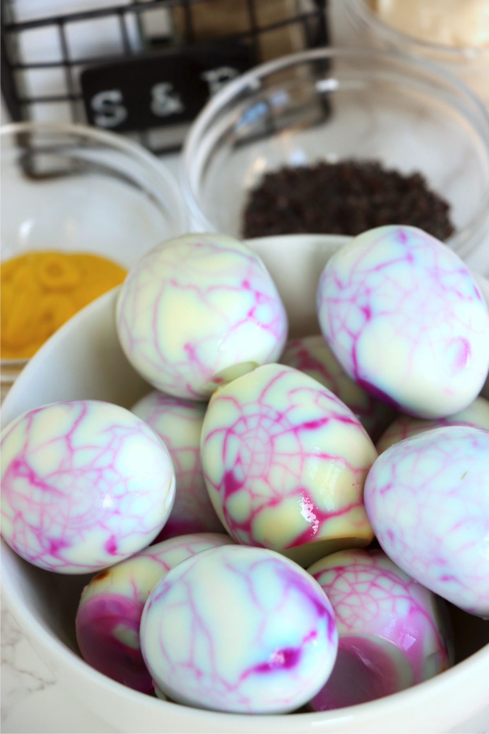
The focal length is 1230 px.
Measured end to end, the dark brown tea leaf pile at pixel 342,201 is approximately 8 cm.
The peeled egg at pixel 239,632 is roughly 4 cm across.
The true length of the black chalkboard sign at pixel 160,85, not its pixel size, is 7 cm.
